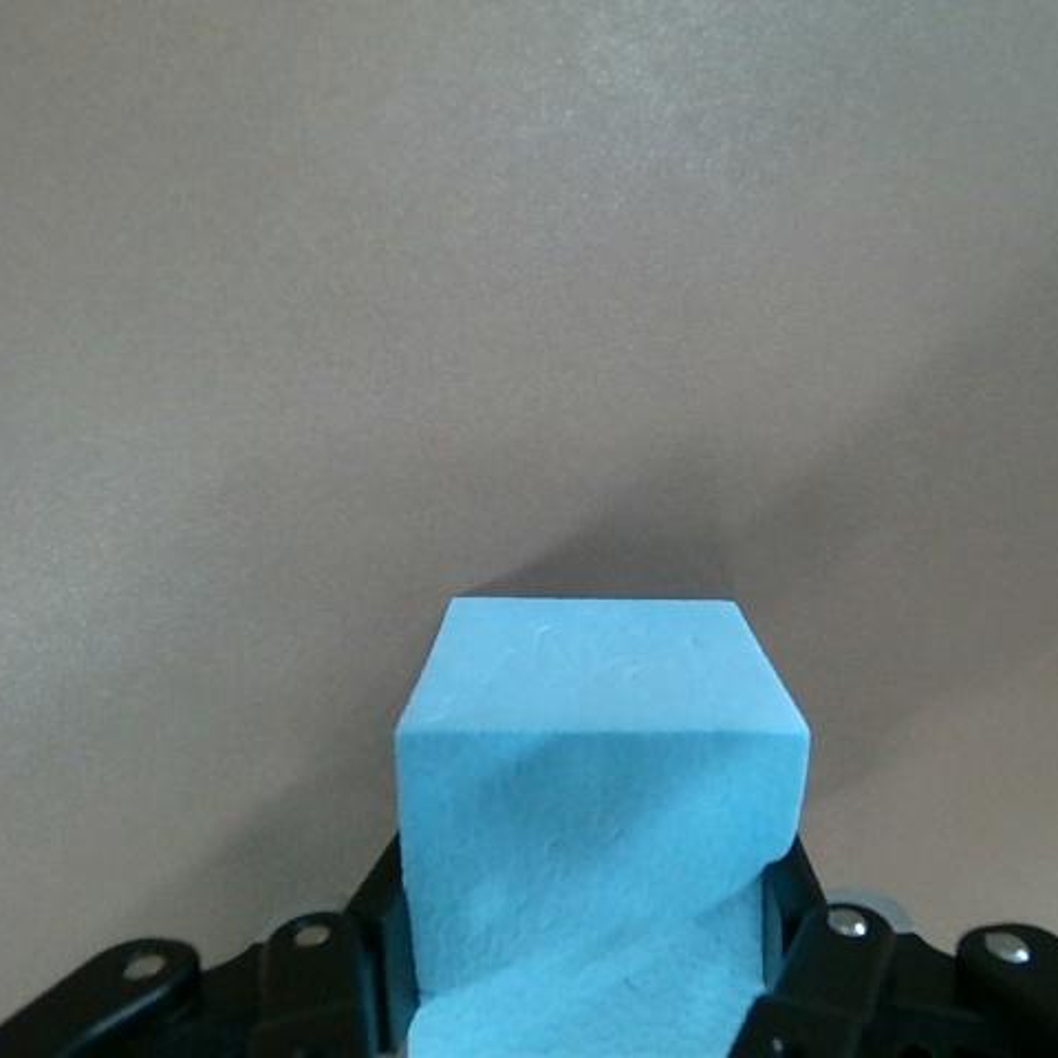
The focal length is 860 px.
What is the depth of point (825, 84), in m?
0.158
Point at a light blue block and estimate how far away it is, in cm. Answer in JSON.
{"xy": [602, 750], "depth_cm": 12.3}
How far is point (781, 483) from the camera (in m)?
0.175
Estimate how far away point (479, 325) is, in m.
0.162
